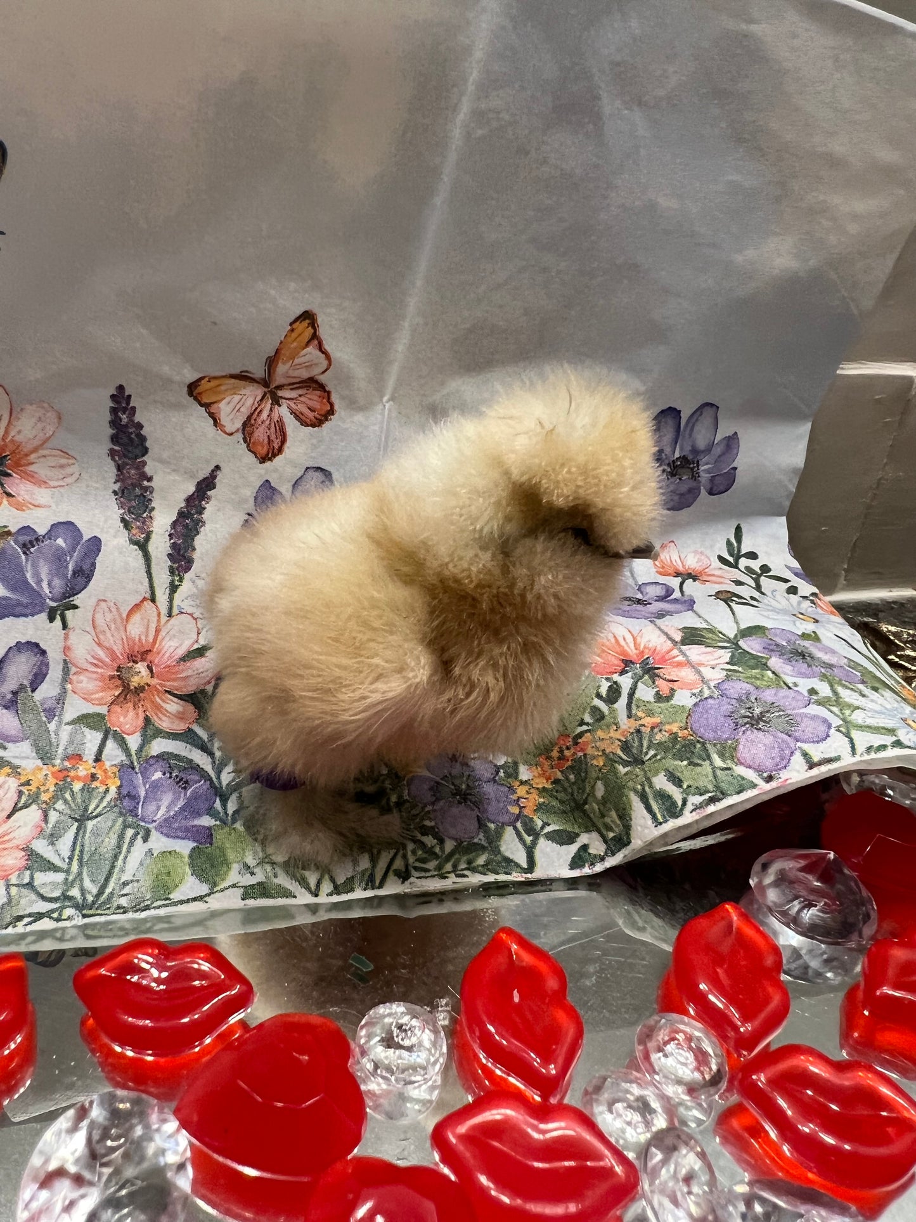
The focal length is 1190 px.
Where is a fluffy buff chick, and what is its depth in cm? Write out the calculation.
Position in the image: (428, 602)
Edges: (241, 768), (644, 408)
Size in the image = √((644 - 241)² + (768 - 408)²) = 540 px
Real size ≈ 8.8 cm
Distance = focal length × real size / size in the image = 1190 × 8.8 / 540 = 19.4 cm
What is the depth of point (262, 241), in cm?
24.8
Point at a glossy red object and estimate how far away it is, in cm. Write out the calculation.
Position in the image: (516, 1021)
Edges: (504, 929), (527, 1098)
Size in the image = √((527 - 504)² + (1098 - 929)²) = 171 px
Real size ≈ 2.8 cm
Distance = focal length × real size / size in the image = 1190 × 2.8 / 171 = 19.5 cm
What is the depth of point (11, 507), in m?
0.25
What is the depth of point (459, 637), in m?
0.20
